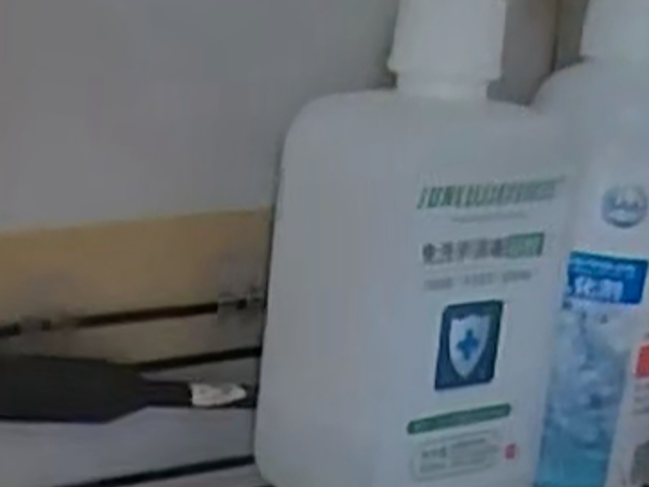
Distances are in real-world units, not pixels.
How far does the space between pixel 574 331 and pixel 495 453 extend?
48mm

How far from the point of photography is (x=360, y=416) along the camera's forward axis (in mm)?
379

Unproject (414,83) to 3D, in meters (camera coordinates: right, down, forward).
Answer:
(0.025, -0.047, 0.383)

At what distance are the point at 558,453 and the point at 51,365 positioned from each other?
6.67 inches

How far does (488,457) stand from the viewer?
404 millimetres

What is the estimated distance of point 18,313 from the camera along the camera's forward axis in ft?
1.23

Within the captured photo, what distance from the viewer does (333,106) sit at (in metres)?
0.39

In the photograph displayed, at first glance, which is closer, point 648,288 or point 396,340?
point 396,340

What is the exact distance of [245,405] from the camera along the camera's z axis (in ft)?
1.35

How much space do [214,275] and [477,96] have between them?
10.1cm

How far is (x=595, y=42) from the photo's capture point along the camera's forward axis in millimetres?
432

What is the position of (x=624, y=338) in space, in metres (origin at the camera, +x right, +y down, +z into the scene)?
(0.093, 0.030, 0.419)

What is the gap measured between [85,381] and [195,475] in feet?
0.23

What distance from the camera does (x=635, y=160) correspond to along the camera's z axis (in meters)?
0.41

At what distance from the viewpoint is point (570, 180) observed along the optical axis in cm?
39.7

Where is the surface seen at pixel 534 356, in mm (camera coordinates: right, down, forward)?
(64, 36, 410)

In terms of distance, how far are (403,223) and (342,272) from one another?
22mm

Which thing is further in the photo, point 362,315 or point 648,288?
point 648,288

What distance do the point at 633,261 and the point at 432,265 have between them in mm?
75

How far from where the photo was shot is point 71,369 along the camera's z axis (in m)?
0.37
